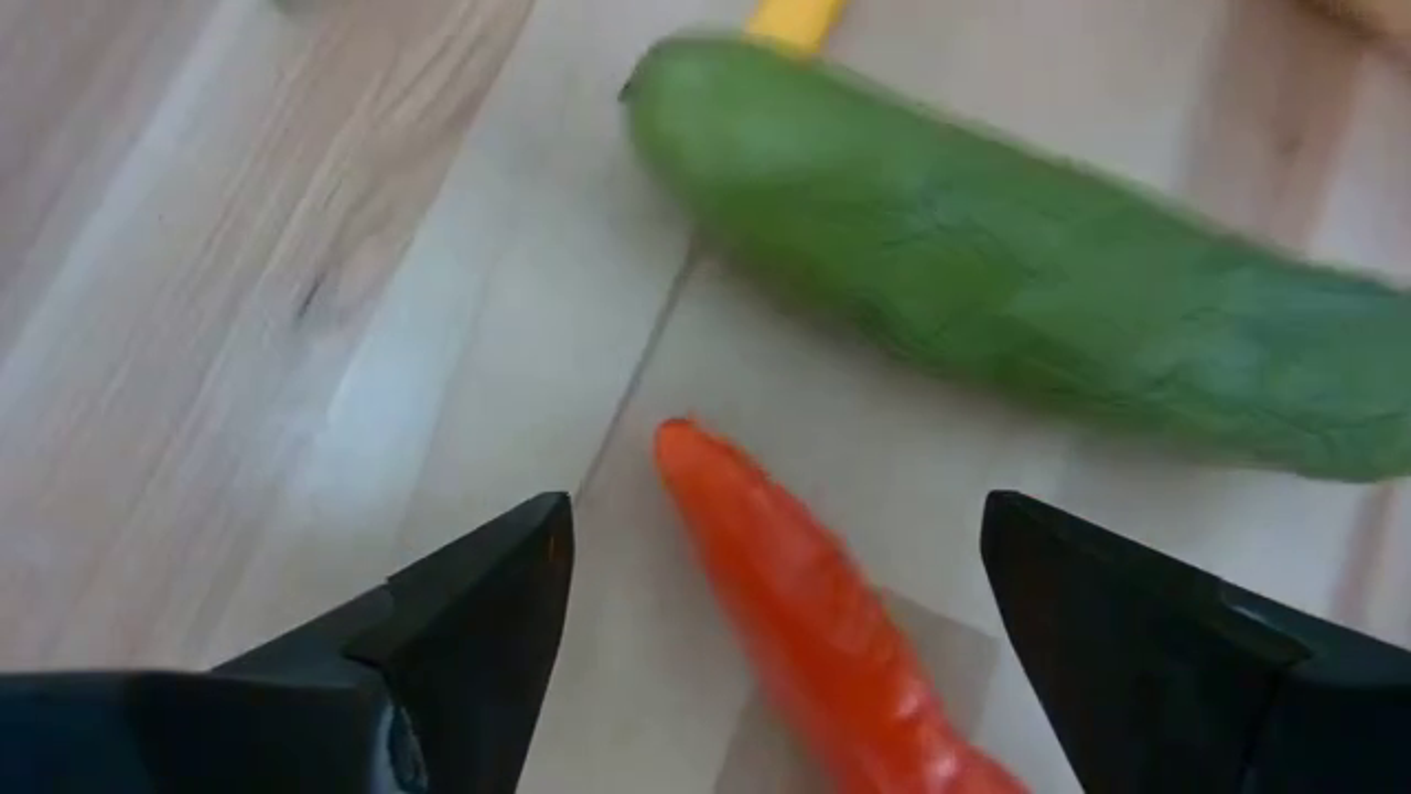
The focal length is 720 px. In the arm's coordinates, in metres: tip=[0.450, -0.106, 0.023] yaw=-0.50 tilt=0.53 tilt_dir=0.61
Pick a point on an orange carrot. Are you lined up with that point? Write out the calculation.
Orange carrot: pixel (805, 607)
Where the gripper would land: (765, 527)
Offset right in the image ≈ 0.006 m
Offset up in the image ≈ -0.013 m
Image right, in the arm's axes = (cos(yaw), sin(yaw)) = (cos(-0.50), sin(-0.50)) = (0.878, -0.479)
Image up, in the arm's axes = (-sin(yaw), cos(yaw)) = (0.479, 0.878)
Move = offset right · image right + offset up · image up = 0.006 · (0.878, -0.479) + (-0.013) · (0.479, 0.878) = (-0.001, -0.014) m
New position = tip + move = (0.450, -0.106) + (-0.001, -0.014) = (0.449, -0.120) m
Length of the move = √((-0.001)² + (-0.014)²) = 0.014 m
Lined up (within 0.02 m)? 0.014 < 0.02, so yes
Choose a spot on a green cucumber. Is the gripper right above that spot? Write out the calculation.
Green cucumber: pixel (1035, 309)
Where the gripper would land: (765, 527)
Offset right in the image ≈ 0.039 m
Offset up in the image ≈ 0.034 m
Image right, in the arm's axes = (cos(yaw), sin(yaw)) = (cos(-0.50), sin(-0.50)) = (0.878, -0.479)
Image up, in the arm's axes = (-sin(yaw), cos(yaw)) = (0.479, 0.878)
Move = offset right · image right + offset up · image up = 0.039 · (0.878, -0.479) + 0.034 · (0.479, 0.878) = (0.051, 0.011) m
New position = tip + move = (0.450, -0.106) + (0.051, 0.011) = (0.501, -0.095) m
Length of the move = √(0.051² + 0.011²) = 0.052 m
Lined up (within 0.02 m)? 0.052 ≥ 0.02, so no
